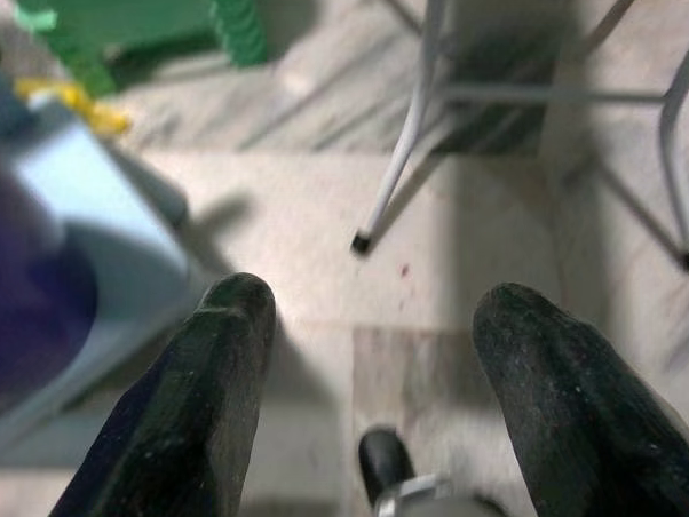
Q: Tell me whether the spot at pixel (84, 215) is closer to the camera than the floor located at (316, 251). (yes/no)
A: Yes.
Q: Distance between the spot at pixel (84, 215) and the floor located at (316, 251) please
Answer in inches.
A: About 14.0 in.
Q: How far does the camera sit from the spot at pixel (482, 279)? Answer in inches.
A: About 27.7 in.
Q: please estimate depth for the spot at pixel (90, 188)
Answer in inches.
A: About 18.0 in.
